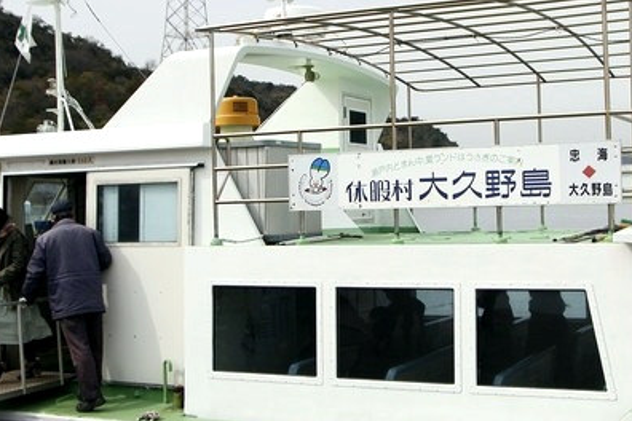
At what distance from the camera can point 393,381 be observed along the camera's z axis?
621 cm

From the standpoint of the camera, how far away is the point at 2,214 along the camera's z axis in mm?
7654

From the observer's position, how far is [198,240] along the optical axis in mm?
7373

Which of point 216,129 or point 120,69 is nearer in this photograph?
point 216,129

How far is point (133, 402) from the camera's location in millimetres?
7480

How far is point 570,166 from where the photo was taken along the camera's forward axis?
5.67m

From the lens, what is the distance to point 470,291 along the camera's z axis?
233 inches

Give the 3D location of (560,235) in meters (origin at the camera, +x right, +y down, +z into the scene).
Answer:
(1.76, 0.18, 6.63)

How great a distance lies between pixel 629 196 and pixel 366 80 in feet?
12.5

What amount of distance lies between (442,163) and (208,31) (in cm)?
209

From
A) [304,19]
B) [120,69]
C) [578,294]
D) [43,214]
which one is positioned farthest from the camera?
[120,69]

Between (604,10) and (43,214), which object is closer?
(604,10)

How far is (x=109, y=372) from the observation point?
7.85 m

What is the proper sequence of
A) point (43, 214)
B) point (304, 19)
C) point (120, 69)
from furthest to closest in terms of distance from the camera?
point (120, 69) → point (43, 214) → point (304, 19)

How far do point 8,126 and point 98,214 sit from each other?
32447 mm

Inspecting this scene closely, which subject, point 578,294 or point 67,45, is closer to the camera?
point 578,294

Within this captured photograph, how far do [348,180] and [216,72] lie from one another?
1796mm

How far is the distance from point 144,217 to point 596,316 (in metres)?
3.73

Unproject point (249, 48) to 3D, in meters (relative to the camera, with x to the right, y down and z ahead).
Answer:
(-0.55, -1.36, 7.83)

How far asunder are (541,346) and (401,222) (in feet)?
11.1

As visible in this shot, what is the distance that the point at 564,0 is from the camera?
606 cm

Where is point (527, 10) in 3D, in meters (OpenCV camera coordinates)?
(1.45, -1.37, 6.28)

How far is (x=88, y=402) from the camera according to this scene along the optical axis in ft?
23.9
